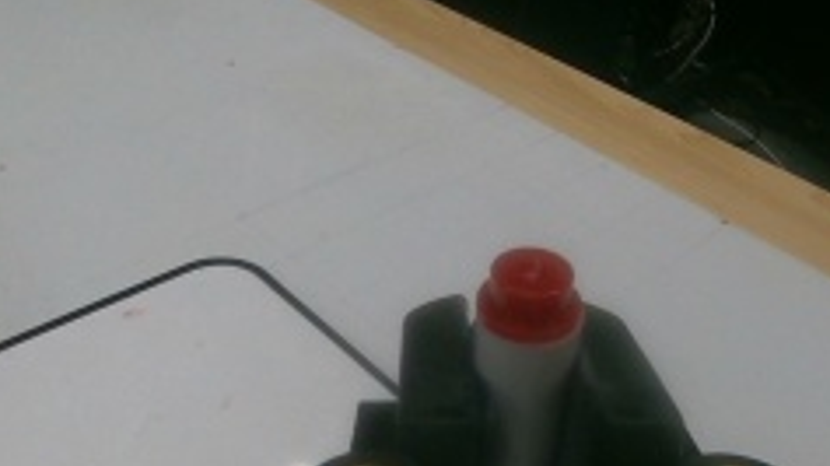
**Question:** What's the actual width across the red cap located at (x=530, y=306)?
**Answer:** roughly 0.4 inches

